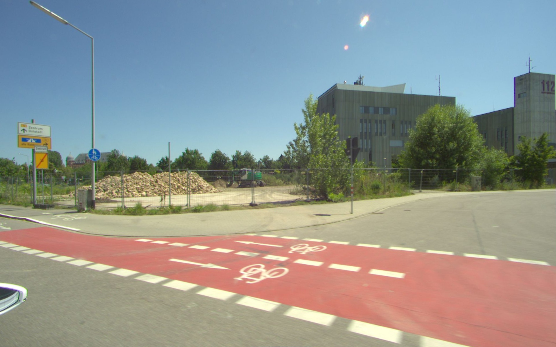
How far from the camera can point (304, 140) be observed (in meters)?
18.9

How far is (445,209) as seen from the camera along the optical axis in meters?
13.7

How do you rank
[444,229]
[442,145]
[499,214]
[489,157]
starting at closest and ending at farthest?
1. [444,229]
2. [499,214]
3. [489,157]
4. [442,145]

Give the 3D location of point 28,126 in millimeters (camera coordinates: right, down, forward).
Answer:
(-15032, -3022, 17105)

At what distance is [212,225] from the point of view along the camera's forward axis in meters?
10.1

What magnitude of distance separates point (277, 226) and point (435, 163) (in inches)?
966

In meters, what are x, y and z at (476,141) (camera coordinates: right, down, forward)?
(20.82, -3.75, 29.87)

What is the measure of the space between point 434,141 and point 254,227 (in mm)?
26726

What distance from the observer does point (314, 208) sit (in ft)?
49.2

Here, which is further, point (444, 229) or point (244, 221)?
point (244, 221)

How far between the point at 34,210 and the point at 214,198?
1104 cm

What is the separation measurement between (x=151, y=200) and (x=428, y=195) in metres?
21.7

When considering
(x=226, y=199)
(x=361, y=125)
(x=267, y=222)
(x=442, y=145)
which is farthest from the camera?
(x=361, y=125)

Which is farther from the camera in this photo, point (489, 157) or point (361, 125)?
point (361, 125)

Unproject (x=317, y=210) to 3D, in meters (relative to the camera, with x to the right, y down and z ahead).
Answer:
(1.93, 1.52, 13.96)

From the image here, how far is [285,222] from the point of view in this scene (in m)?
10.5

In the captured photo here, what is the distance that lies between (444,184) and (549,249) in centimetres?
2375

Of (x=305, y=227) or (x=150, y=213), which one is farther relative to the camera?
(x=150, y=213)

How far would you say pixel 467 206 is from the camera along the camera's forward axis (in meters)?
14.7

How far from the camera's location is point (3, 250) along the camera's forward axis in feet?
21.7

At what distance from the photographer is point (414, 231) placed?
821 centimetres

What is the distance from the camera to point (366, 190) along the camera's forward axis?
805 inches

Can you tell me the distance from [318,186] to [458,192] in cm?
1545
